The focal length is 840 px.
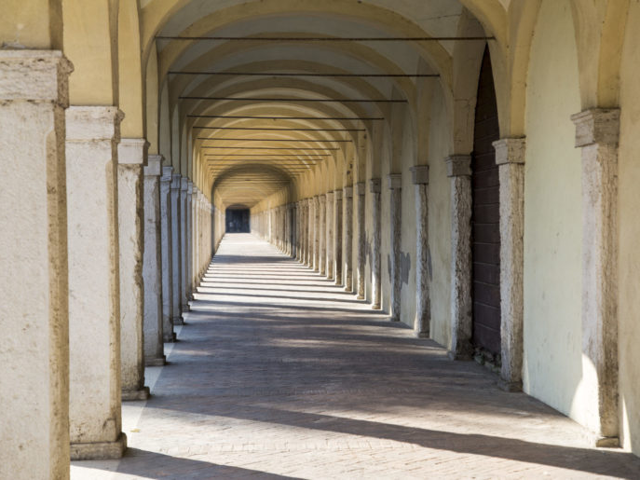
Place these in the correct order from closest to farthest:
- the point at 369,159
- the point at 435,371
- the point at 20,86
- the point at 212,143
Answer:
the point at 20,86, the point at 435,371, the point at 369,159, the point at 212,143

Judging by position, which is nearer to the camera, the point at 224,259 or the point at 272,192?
the point at 224,259

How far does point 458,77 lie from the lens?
39.2 feet

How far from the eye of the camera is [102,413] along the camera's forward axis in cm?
681

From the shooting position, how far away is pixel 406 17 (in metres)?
12.5

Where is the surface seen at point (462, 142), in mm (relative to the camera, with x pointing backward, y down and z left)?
(-12208, -1420, -2069)

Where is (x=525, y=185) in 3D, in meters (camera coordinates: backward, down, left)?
(-9.75, -0.63, -2.39)

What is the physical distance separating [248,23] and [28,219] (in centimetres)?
1047

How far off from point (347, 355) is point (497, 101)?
4383mm

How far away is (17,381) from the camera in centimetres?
464

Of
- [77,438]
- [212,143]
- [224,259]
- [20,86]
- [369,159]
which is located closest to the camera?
[20,86]

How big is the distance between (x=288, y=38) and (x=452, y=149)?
4079mm

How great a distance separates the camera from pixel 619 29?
7152 millimetres

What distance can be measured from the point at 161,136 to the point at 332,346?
4.43 meters

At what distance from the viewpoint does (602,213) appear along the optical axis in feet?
23.9

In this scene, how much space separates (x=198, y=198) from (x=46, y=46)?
76.5 ft

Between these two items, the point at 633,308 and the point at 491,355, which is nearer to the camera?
the point at 633,308

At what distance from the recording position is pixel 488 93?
11.5 m

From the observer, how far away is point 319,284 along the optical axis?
27033 millimetres

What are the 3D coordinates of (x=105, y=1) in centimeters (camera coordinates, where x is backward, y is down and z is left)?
(-688, -194, 175)

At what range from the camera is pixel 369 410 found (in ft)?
28.1

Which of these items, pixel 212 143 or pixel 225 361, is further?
pixel 212 143

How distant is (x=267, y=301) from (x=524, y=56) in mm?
12482
